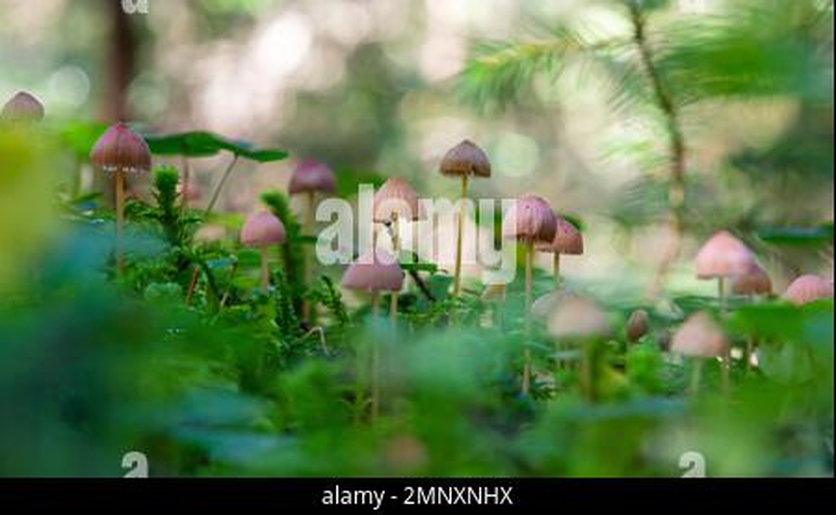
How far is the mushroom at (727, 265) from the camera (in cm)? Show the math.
Edge pixels: (752, 253), (719, 303)
Physical span ≈ 1.5 cm
Span in pixels = sqrt((752 - 719)^2 + (303 - 253)^2) = 60 px
Focal length ≈ 1740 px
Distance = focal length * physical span / span in pixels = 1740 * 1.5 / 60 = 43.5 cm
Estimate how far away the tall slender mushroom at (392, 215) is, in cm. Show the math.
Edge pixels: (394, 177), (394, 320)
Physical span ≈ 4.3 cm
Span in pixels = 320 - 177 = 143 px
Distance = focal length * physical span / span in pixels = 1740 * 4.3 / 143 = 52.3 cm
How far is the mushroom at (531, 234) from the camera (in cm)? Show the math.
Edge pixels: (527, 195), (527, 391)
Physical span ≈ 5.4 cm
Span in pixels = 391 - 195 = 196 px
Distance = focal length * physical span / span in pixels = 1740 * 5.4 / 196 = 47.9 cm
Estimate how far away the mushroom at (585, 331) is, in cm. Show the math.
Edge pixels: (609, 313), (587, 397)
Physical span ≈ 2.1 cm
Span in pixels = sqrt((609 - 587)^2 + (397 - 313)^2) = 87 px
Distance = focal length * physical span / span in pixels = 1740 * 2.1 / 87 = 42.0 cm
